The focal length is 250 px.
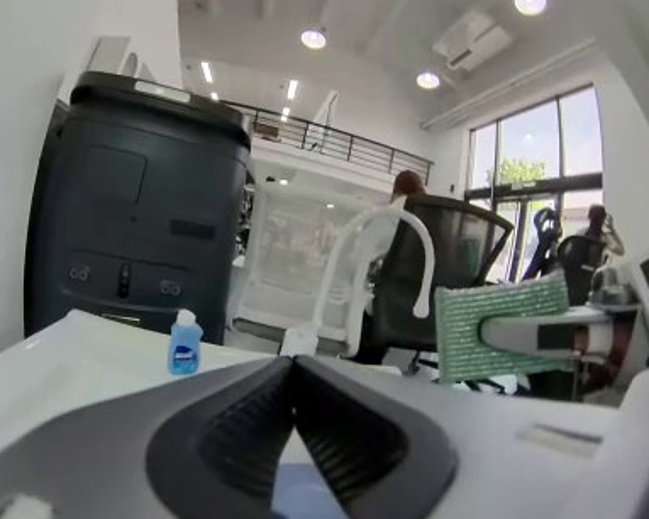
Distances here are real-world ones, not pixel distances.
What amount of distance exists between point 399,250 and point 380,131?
578.4 centimetres

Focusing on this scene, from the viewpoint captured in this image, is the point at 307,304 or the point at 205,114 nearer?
the point at 205,114

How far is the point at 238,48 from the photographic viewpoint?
4141mm

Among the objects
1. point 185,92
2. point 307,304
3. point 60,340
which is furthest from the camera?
point 307,304

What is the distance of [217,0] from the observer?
3300 millimetres

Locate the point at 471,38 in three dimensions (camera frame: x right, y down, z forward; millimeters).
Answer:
(2801, -3803, 3343)

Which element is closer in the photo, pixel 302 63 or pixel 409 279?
pixel 409 279

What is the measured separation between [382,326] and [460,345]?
0.772m

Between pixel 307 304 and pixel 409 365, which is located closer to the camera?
pixel 307 304

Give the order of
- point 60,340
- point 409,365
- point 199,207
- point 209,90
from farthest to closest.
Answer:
1. point 209,90
2. point 409,365
3. point 199,207
4. point 60,340

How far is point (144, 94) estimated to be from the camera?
1.304ft

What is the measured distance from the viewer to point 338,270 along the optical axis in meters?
0.904

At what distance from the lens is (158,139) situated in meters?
0.478

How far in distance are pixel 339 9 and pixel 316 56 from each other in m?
1.176

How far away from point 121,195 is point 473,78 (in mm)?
6682

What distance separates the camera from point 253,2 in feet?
11.834

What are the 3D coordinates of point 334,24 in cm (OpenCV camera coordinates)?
(38.6, -479.3, 403.9)

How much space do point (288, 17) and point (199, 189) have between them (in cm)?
599.1

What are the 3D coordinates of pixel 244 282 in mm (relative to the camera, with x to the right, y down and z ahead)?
(-278, 84, 866)

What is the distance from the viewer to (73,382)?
24.9 centimetres

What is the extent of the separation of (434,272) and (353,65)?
5990 mm

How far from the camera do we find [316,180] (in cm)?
564.1

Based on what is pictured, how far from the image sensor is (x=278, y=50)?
436.3 centimetres
